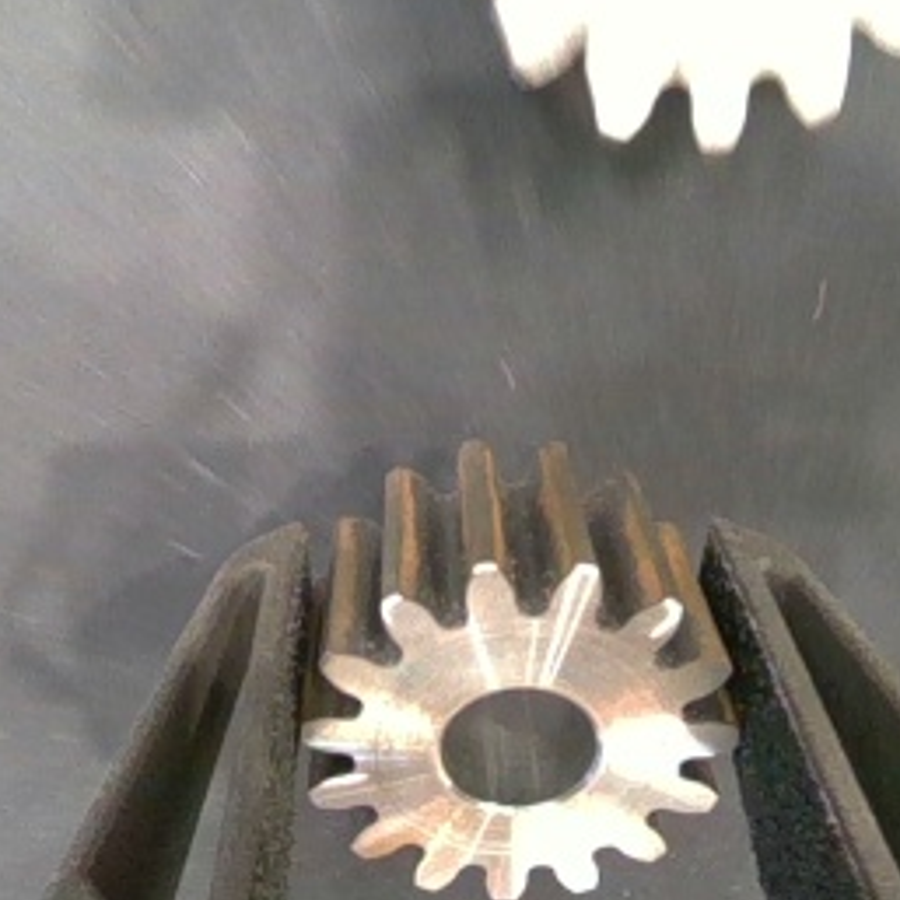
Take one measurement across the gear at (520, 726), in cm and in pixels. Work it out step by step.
True size ≈ 4.6 cm
Edge pixels: (494, 898), (564, 452)
Size in the image = √((564 - 494)² + (898 - 452)²) = 451 px
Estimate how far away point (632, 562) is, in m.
0.104
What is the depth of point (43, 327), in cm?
14.5
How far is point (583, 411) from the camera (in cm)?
15.0
